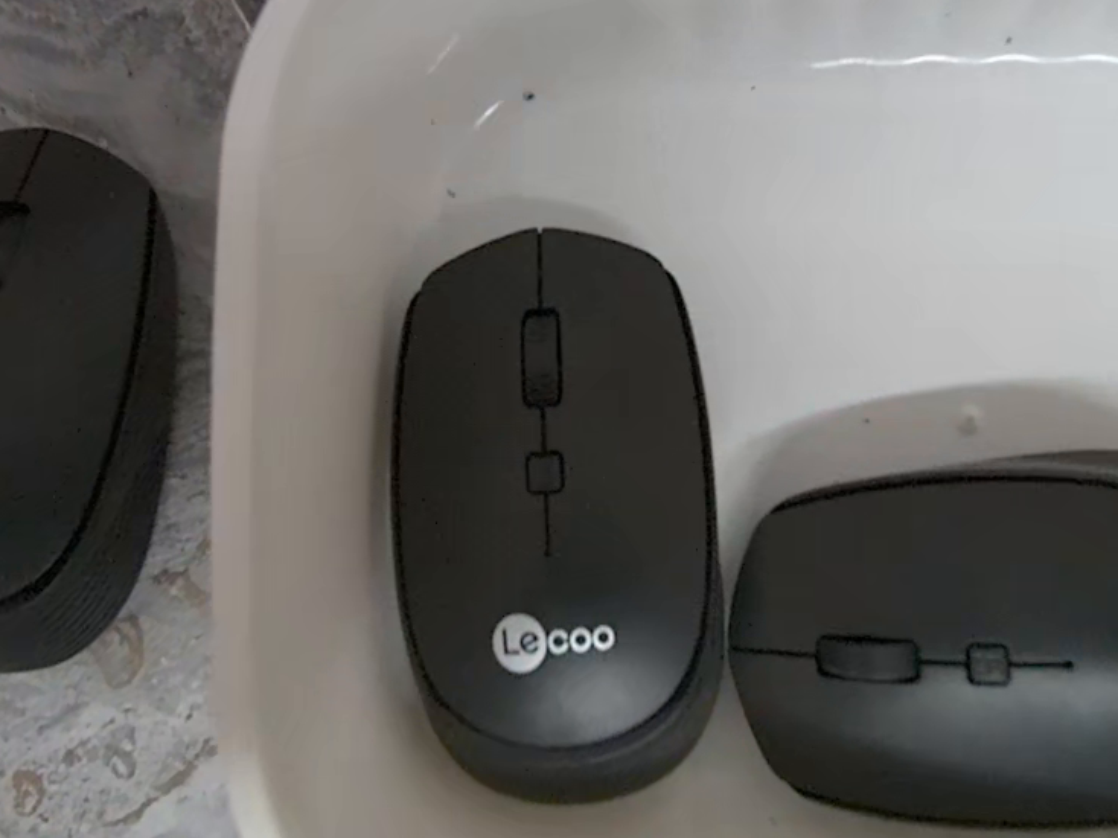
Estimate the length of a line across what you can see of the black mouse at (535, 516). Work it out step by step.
Actual span ≈ 5.4 cm
Edges: (394, 528), (713, 503)
Span in the image = √((713 − 394)² + (528 − 503)²) = 320 px
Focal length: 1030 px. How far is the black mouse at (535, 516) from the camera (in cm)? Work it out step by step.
Distance = focal length × actual span ÷ span in the image = 1030 × 5.4 ÷ 320 = 17.4 cm
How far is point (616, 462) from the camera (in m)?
0.175
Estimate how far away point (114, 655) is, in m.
0.209
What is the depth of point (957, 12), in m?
0.184
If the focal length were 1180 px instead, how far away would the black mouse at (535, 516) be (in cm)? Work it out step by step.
Distance = focal length × actual span ÷ span in the image = 1180 × 5.4 ÷ 320 = 19.9 cm
